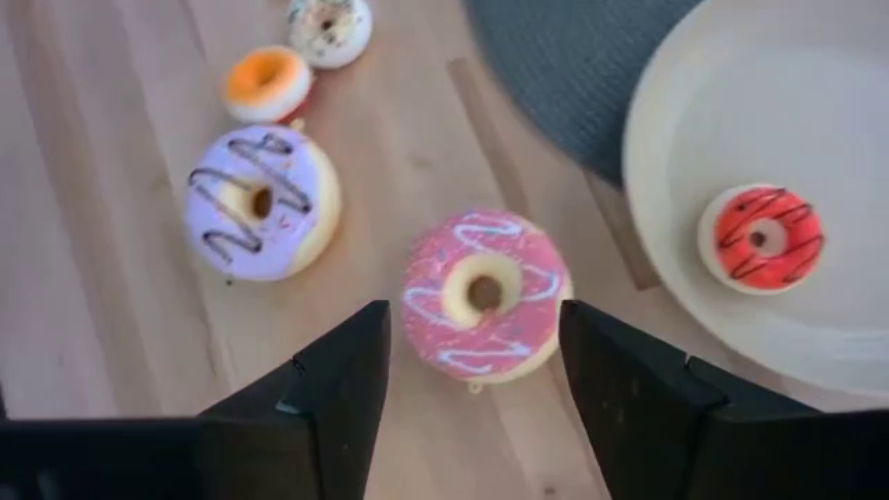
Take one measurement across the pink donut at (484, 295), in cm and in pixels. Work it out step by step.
Actual size ~ 7.9 cm
Edges: (461, 378), (509, 214)
Apparent size = sqrt((509 - 461)**2 + (378 - 214)**2) = 171 px
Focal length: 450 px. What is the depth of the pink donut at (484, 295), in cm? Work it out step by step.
Depth = focal length * actual size / apparent size = 450 * 7.9 / 171 = 20.8 cm
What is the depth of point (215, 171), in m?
0.233
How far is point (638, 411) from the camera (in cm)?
7.3
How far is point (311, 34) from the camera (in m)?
0.249
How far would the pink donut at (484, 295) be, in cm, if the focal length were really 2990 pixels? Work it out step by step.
Depth = focal length * actual size / apparent size = 2990 * 7.9 / 171 = 138.1 cm
